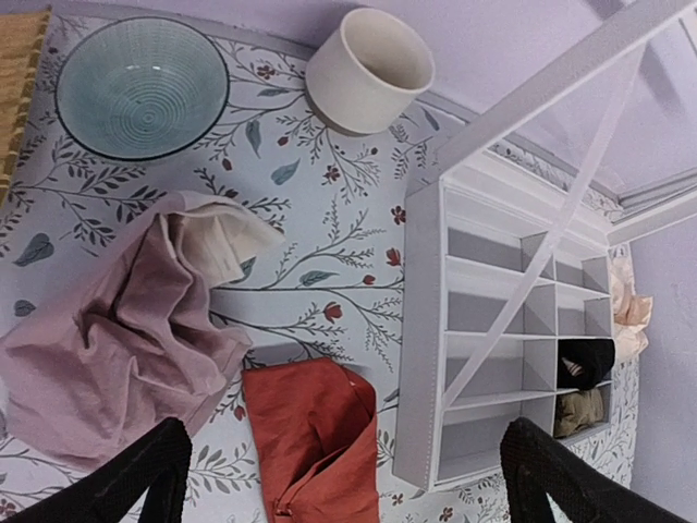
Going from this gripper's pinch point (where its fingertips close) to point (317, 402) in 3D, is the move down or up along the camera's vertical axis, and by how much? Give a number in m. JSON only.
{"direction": "down", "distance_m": 0.050}

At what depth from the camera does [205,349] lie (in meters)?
0.211

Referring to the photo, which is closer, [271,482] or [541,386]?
[271,482]

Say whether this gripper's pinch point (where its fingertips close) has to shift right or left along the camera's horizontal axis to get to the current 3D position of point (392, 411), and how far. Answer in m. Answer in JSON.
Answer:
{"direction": "right", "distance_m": 0.039}

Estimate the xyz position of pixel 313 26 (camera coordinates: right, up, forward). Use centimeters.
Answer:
(-3.1, 21.9, 30.8)

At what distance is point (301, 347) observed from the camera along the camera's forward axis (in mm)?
262

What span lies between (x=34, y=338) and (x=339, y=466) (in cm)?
20.6

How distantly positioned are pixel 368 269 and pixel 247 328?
109 millimetres

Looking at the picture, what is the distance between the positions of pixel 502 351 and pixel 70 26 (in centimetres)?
51.2

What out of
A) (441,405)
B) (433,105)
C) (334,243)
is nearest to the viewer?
(441,405)

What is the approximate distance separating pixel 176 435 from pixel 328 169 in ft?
0.816

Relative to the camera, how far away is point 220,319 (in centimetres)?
23.9

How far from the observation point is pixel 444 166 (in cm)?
28.7

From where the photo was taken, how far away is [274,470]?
0.216 metres

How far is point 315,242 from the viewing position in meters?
0.284

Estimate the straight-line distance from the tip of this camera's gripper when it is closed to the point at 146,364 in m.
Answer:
0.148

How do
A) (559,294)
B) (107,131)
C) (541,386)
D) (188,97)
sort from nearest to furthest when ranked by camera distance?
(107,131), (188,97), (541,386), (559,294)

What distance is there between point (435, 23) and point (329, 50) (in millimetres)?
127

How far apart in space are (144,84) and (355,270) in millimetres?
216

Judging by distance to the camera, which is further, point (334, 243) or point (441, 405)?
point (334, 243)

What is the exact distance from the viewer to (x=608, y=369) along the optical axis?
36.8 centimetres

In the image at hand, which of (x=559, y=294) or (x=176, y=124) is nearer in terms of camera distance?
(x=176, y=124)

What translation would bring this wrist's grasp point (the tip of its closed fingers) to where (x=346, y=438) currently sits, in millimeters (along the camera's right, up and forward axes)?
(1, -80, 153)

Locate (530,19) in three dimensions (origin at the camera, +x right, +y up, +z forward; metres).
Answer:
(0.179, 0.229, 0.277)

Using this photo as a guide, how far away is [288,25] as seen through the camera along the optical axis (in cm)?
30.5

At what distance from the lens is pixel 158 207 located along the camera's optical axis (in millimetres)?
169

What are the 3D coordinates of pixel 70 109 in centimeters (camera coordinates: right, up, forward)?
(-16.4, 8.8, 16.8)
